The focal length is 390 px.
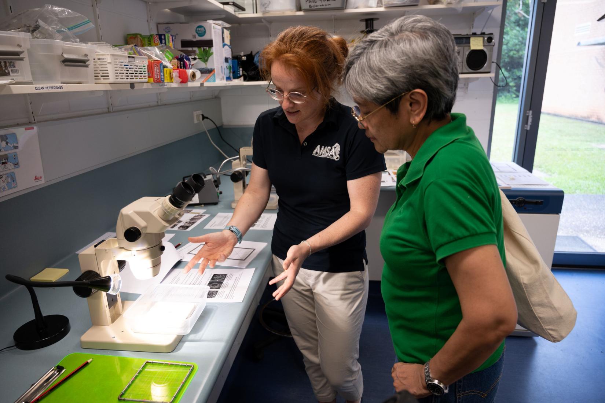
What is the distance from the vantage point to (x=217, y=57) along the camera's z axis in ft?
7.31

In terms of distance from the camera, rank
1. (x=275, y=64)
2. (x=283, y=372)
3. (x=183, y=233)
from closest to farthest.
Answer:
1. (x=275, y=64)
2. (x=183, y=233)
3. (x=283, y=372)

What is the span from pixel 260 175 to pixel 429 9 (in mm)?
1919

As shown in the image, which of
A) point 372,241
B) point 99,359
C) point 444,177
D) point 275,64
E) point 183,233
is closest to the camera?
point 444,177

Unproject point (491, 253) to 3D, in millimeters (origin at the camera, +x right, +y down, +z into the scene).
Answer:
(353, 97, 732)

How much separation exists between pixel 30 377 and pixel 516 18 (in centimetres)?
364

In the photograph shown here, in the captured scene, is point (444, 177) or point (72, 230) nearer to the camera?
point (444, 177)

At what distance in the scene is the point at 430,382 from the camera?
911mm

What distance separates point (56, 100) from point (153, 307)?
33.3 inches

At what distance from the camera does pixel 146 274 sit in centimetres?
113

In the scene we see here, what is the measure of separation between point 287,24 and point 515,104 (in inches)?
77.6

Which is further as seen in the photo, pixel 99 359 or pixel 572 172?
pixel 572 172

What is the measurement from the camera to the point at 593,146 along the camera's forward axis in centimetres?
334

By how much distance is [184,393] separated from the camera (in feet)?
3.02

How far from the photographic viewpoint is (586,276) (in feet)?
10.8

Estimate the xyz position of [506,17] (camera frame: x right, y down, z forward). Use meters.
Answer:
(1.58, -1.43, 3.04)

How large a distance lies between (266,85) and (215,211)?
131 cm

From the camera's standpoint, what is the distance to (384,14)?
282cm

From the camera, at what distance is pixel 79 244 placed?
1665 mm

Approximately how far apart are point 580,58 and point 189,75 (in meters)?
3.08

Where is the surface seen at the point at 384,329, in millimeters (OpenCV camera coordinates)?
(558, 869, 2658)

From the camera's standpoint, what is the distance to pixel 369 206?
4.67ft

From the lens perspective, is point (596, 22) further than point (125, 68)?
Yes
